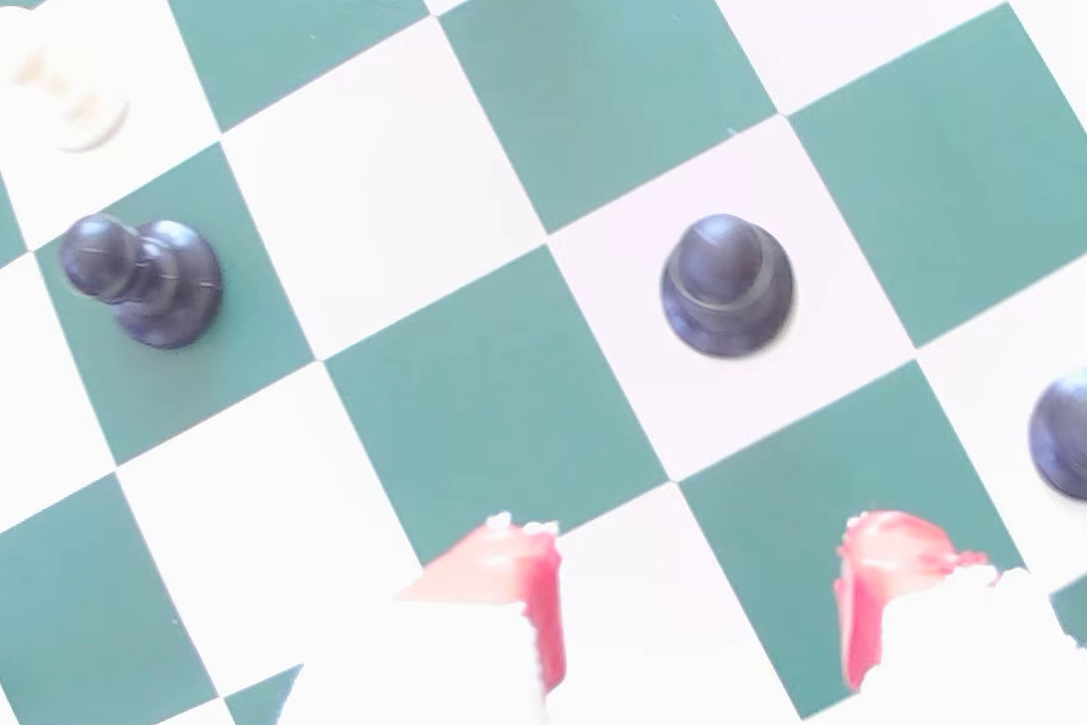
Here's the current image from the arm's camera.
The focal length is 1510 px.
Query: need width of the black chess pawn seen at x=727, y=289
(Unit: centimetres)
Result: 1.8 centimeters.
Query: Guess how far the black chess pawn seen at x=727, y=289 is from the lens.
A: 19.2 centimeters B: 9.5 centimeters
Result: A
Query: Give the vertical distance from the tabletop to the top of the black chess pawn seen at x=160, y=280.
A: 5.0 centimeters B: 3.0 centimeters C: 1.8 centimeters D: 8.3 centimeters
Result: B
